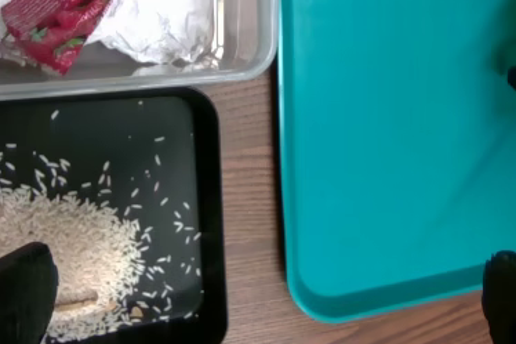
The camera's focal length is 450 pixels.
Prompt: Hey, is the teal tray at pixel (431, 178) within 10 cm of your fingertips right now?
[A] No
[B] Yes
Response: A

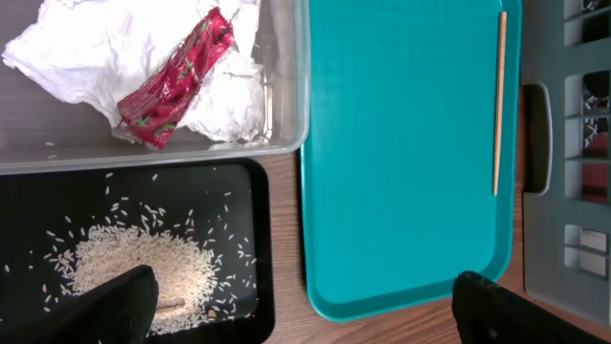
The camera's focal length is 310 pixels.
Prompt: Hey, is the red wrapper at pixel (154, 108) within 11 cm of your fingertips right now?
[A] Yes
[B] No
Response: B

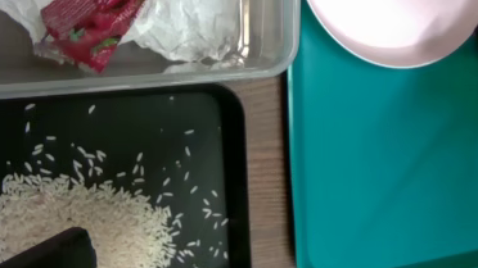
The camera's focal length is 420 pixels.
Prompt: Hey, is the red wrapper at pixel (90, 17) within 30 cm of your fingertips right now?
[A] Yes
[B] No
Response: A

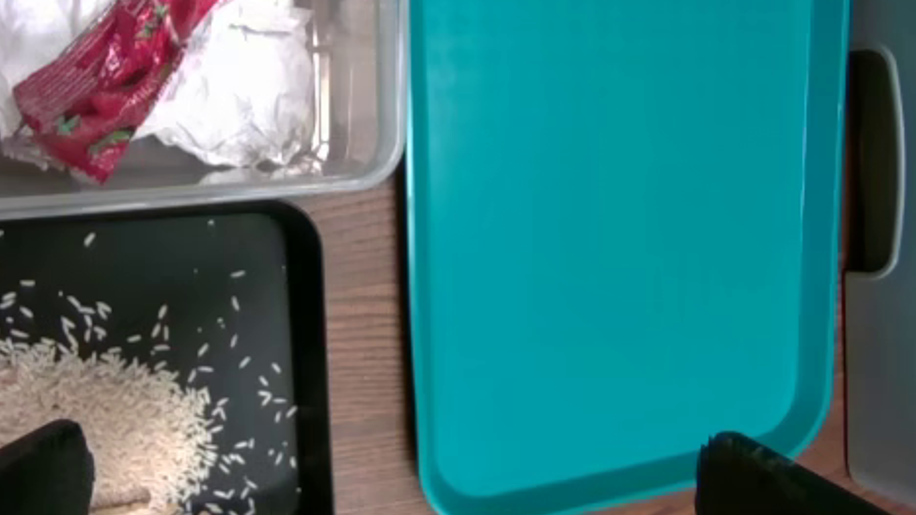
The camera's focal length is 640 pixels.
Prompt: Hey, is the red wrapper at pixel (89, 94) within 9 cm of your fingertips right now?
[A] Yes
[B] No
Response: B

